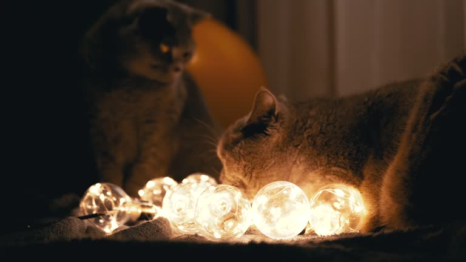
Looking at the clear glass sphere at [337, 210], how wide is it? -> About 0.060 m.
